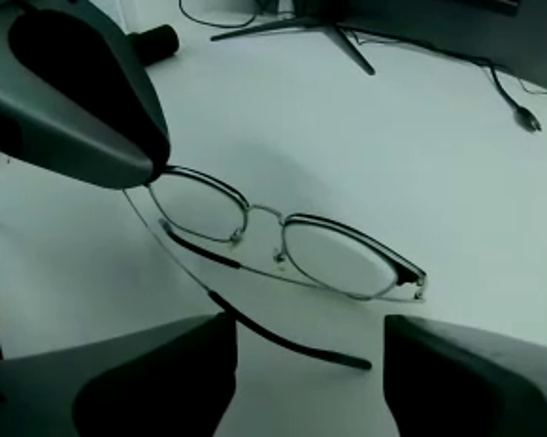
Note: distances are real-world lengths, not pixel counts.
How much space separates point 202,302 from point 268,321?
0.135 feet

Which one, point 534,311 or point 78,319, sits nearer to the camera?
point 534,311

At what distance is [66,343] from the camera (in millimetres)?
157

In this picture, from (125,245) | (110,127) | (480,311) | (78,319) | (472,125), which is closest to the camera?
(110,127)

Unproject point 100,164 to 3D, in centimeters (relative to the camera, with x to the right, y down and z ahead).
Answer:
(-7.2, -2.0, 11.0)

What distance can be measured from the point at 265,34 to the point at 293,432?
570mm

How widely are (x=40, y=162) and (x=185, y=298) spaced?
107mm

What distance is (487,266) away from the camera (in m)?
0.15

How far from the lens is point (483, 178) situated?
0.20 m

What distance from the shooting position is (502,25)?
269 mm

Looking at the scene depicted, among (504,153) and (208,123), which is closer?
(504,153)

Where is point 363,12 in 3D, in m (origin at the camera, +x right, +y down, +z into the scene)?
(0.156, -0.368, 0.416)

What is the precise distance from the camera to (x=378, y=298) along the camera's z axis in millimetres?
154

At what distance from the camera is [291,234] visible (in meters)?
0.19

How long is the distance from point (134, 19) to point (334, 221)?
85.2 cm

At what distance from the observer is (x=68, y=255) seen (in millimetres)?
202

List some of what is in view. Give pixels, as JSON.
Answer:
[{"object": "glasses", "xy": [298, 349]}]

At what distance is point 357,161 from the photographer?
0.749 feet
